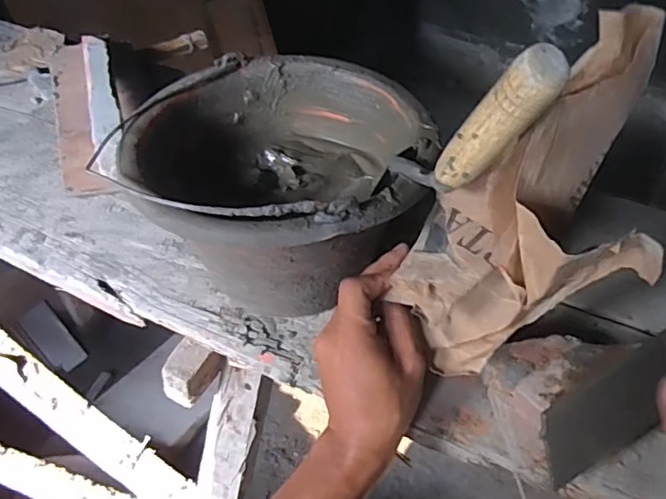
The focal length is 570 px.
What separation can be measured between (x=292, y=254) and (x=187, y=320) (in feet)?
0.529

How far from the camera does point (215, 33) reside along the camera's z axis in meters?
1.963

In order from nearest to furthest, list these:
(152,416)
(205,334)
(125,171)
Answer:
(125,171) < (205,334) < (152,416)

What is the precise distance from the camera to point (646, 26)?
14.44 inches

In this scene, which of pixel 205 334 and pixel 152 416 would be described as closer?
pixel 205 334

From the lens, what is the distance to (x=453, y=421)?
473mm

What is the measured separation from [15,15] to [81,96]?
104.6 cm

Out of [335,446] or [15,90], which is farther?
[15,90]

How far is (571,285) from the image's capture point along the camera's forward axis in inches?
15.74

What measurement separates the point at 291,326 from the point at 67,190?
1.040ft

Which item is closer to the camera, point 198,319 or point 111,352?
point 198,319

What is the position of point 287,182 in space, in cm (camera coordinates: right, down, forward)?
(-4.3, -6.2, 53.1)

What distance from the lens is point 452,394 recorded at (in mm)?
486

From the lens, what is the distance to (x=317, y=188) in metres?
0.534

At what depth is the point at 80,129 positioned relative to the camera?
0.694m

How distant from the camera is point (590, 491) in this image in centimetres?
44.1

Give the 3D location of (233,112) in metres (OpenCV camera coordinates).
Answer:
(-0.098, -0.135, 0.561)

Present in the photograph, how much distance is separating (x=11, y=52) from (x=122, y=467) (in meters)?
0.643

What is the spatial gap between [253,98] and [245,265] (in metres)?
0.193

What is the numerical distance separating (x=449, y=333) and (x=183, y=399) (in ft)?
0.921

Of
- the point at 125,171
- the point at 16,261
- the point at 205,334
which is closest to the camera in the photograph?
the point at 125,171

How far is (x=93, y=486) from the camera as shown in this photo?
2.639 ft

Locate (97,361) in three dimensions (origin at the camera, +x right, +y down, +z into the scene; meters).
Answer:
(-0.794, 0.379, 1.920)
